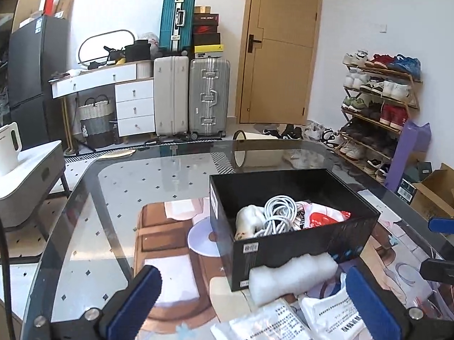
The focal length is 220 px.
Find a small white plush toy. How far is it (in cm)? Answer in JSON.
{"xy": [251, 218], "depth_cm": 26.3}
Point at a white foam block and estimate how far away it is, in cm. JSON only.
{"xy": [306, 270], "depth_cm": 20.1}
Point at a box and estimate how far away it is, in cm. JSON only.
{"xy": [344, 239], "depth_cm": 22.8}
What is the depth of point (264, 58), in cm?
206.5
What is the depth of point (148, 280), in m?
0.09
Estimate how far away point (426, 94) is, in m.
1.11
